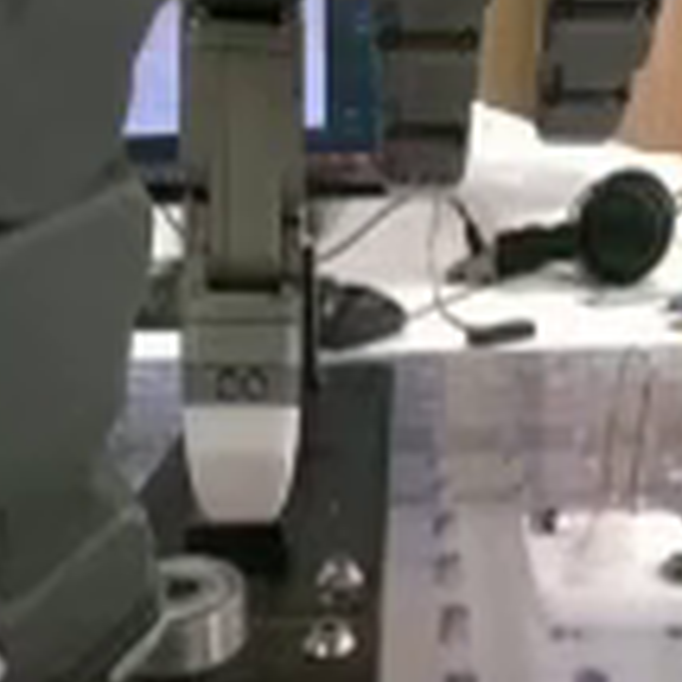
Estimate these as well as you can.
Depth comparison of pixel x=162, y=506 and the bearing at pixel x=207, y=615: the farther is pixel x=162, y=506.
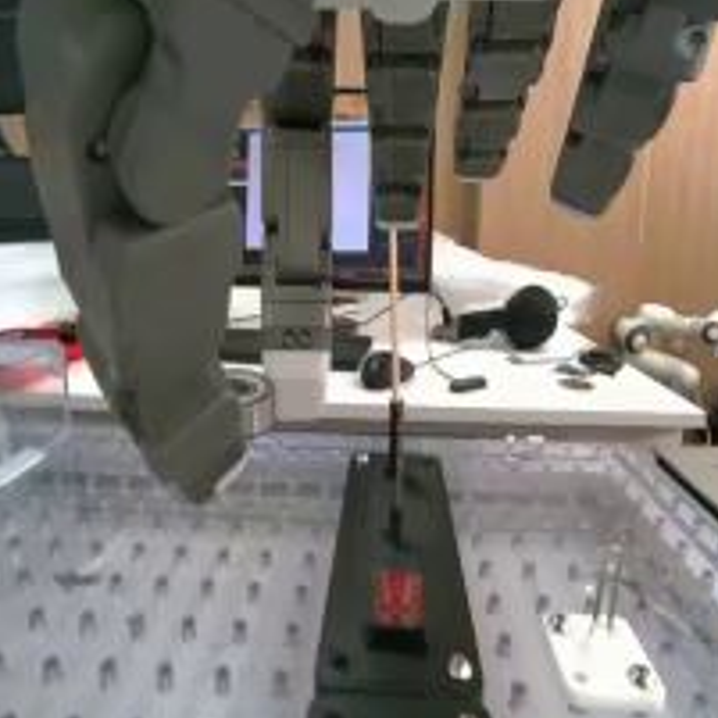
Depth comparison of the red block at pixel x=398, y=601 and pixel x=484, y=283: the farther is pixel x=484, y=283.
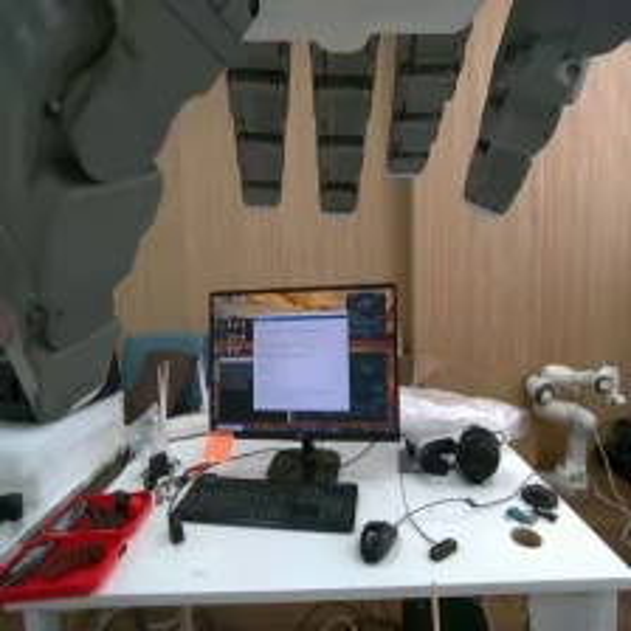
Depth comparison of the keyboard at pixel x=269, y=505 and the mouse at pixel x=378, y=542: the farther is the keyboard.
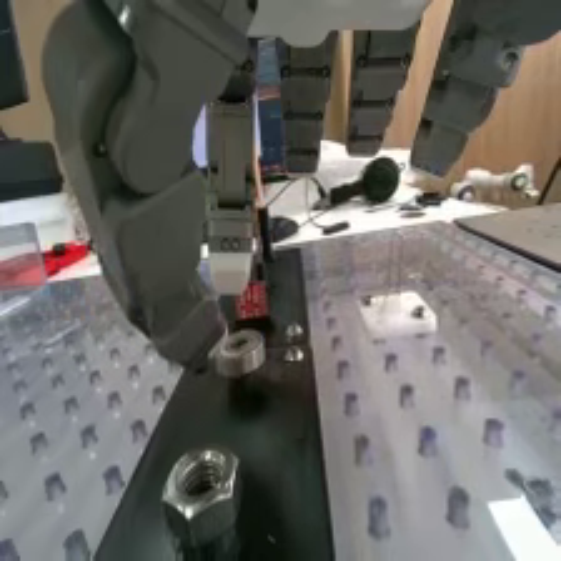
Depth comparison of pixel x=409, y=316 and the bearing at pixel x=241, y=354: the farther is pixel x=409, y=316.
